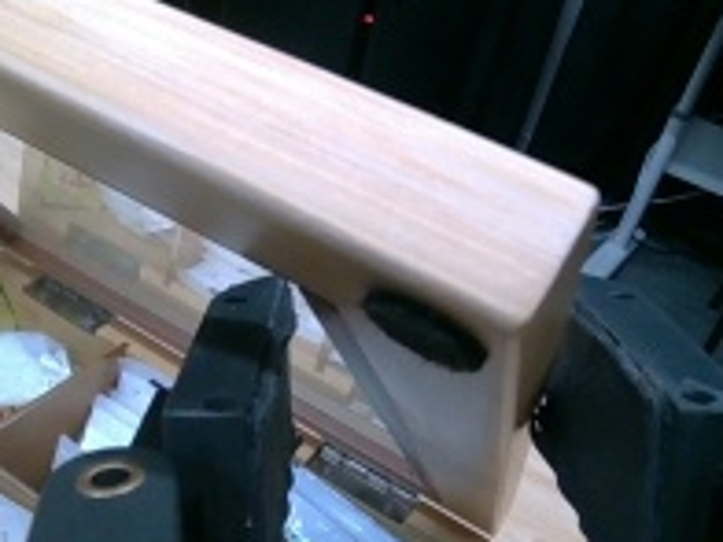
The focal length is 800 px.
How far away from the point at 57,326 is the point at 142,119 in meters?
0.251

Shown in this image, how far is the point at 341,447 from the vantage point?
0.880ft

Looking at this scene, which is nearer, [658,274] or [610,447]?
[610,447]

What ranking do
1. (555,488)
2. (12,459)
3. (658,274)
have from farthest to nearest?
(658,274), (555,488), (12,459)

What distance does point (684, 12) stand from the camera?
1.927 metres

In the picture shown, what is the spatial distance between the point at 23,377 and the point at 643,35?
1.983 meters

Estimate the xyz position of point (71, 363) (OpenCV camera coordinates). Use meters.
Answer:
(-0.109, 0.035, 0.299)

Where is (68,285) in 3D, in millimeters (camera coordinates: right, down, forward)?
(-114, 6, 311)

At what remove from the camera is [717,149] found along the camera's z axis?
1817 millimetres

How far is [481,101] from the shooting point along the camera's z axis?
6.992 feet

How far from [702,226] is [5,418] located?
203.9 cm

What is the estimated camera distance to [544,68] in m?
2.060

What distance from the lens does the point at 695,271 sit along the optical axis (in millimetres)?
2011

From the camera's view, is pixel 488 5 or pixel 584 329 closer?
pixel 584 329

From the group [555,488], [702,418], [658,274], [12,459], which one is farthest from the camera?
[658,274]

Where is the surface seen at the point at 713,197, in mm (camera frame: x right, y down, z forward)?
(868, -181, 1983)

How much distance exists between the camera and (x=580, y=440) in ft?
0.292

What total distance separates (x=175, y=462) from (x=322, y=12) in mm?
1669

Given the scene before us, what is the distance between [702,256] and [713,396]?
215.9 cm

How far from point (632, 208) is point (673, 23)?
460mm

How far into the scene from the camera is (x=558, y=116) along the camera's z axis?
2124 millimetres

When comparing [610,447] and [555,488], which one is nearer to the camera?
[610,447]

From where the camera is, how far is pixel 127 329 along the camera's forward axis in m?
0.299
